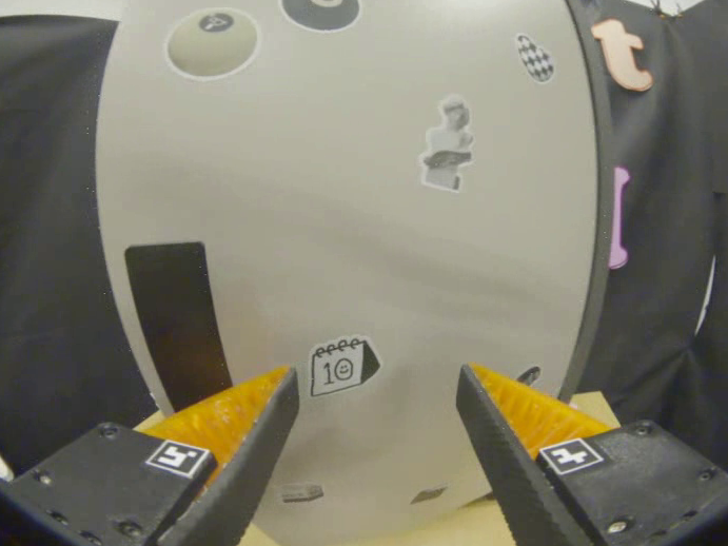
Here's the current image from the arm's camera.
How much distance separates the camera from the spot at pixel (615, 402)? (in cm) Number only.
72.2
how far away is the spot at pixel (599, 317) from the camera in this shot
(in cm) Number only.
68.7
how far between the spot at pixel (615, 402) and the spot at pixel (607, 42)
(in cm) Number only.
114.4
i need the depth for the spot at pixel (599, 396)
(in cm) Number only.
64.4
